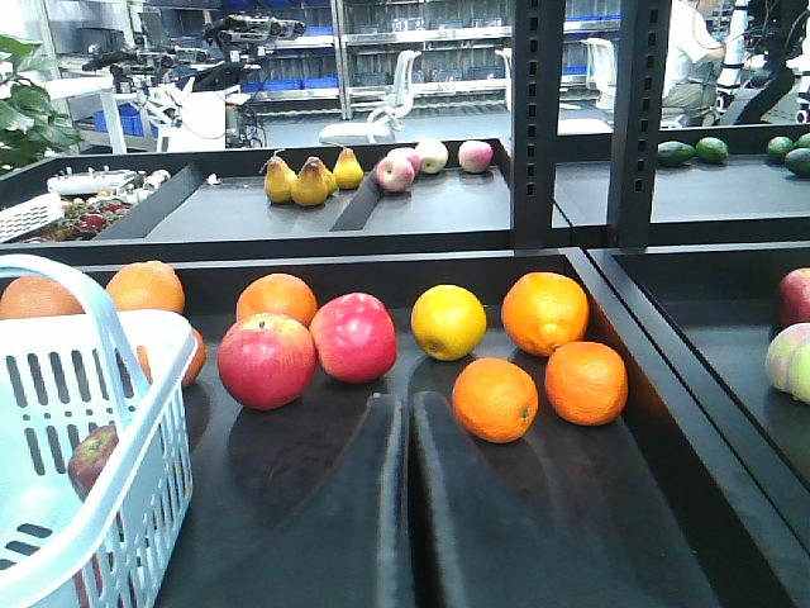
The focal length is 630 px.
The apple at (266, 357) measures 9 cm across.
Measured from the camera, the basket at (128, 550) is 36 cm away.
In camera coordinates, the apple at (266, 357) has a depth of 59 cm.
